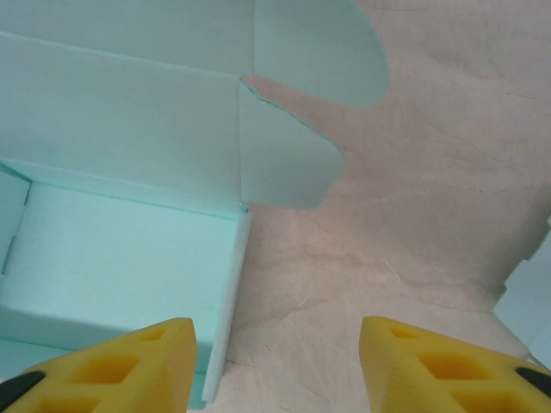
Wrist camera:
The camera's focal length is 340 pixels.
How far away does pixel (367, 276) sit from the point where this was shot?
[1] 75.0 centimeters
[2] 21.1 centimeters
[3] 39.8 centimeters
2
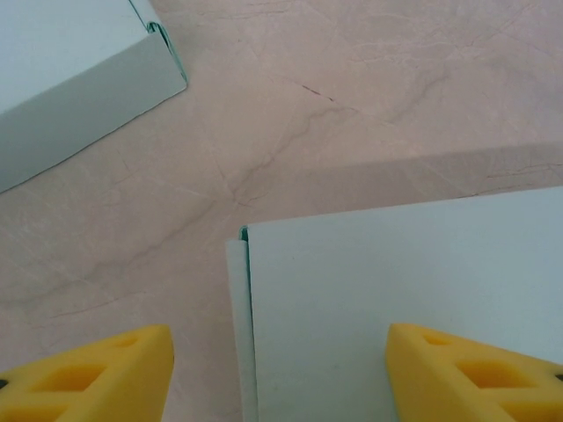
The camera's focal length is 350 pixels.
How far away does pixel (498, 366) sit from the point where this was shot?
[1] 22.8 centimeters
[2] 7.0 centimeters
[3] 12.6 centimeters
2
